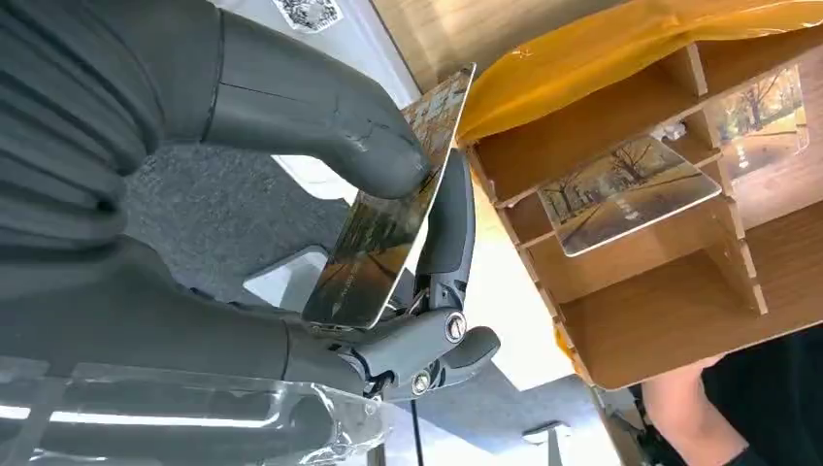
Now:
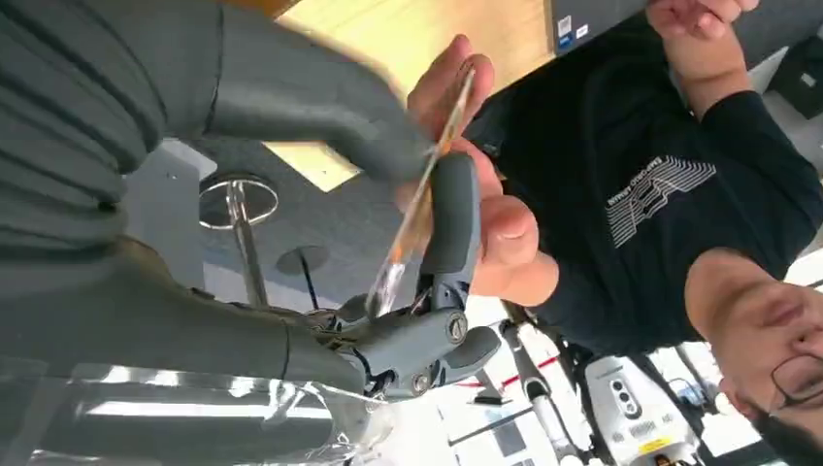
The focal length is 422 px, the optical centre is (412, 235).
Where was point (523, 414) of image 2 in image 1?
out of view
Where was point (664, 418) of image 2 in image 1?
out of view
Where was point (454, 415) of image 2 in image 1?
out of view
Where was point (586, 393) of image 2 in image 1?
out of view
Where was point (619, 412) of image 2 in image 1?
out of view
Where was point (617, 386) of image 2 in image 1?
out of view
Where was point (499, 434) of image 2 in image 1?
out of view
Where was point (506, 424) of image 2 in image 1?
out of view
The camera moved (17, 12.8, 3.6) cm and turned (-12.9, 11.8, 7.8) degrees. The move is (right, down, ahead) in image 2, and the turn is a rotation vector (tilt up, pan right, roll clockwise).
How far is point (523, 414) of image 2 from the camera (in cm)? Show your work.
In image 1: out of view, so can't triangulate
Depth ≈ 494.0 cm
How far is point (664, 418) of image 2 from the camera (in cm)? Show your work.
In image 1: out of view, so can't triangulate
Depth ≈ 138.1 cm
